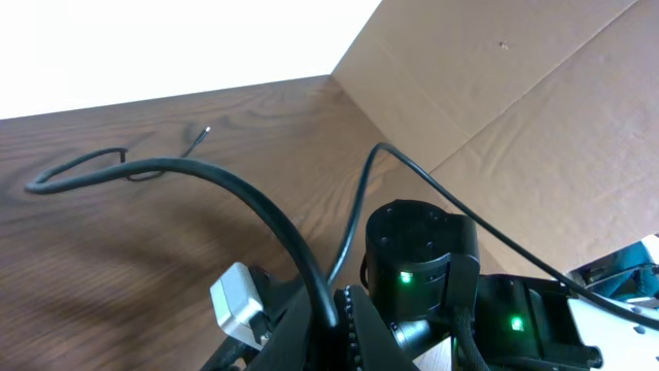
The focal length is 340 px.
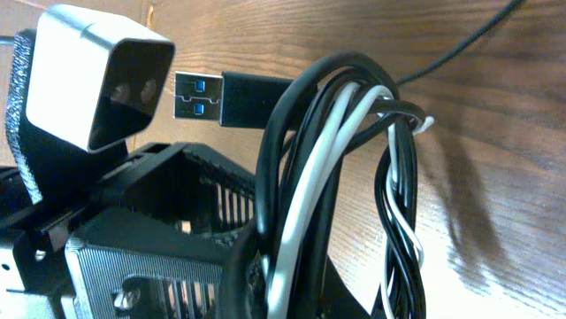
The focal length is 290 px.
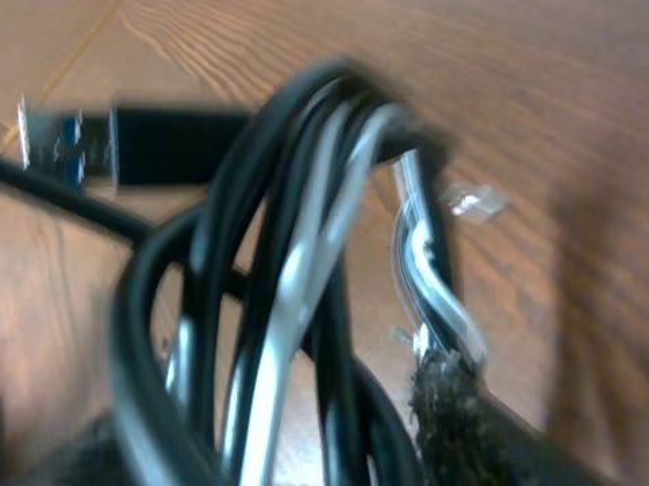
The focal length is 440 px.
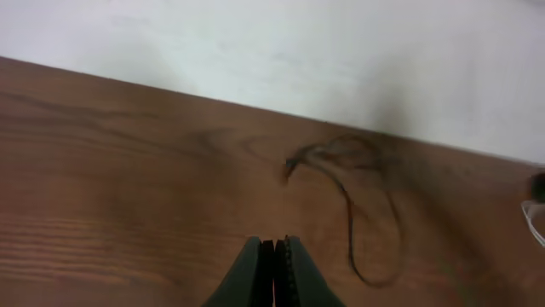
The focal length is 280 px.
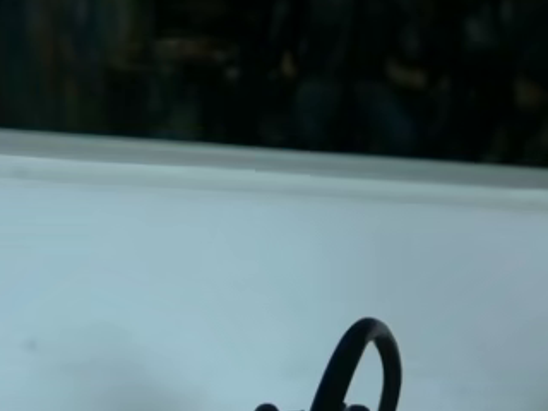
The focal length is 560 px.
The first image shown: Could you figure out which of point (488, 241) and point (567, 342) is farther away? Point (488, 241)
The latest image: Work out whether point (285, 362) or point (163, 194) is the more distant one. Point (285, 362)
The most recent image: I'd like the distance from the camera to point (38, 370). Roughly 23.2 inches
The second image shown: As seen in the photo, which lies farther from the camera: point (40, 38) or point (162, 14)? Point (162, 14)
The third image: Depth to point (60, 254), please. Roughly 18.3 inches
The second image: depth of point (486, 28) Roughly 6.6 inches
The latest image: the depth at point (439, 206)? Roughly 20.8 inches
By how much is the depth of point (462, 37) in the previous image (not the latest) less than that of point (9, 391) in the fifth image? 5.1 inches
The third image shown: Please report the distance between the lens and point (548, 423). Roughly 7.6 inches
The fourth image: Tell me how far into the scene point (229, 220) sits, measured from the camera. Roughly 18.0 inches
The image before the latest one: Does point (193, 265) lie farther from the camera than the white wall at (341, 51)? No
